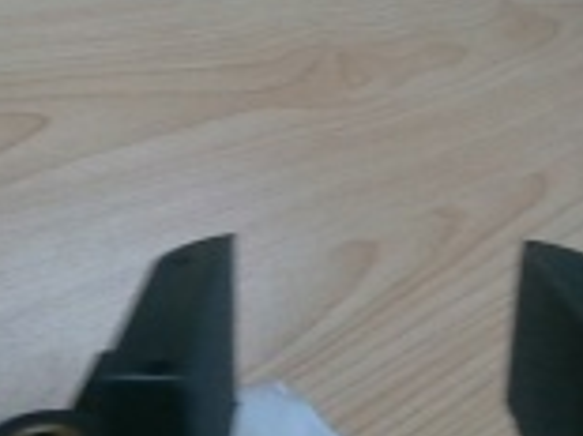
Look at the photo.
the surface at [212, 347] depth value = 8.7 centimeters
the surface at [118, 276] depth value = 18.7 centimeters
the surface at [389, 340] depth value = 20.9 centimeters
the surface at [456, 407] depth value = 20.5 centimeters
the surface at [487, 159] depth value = 27.0 centimeters
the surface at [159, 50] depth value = 23.6 centimeters
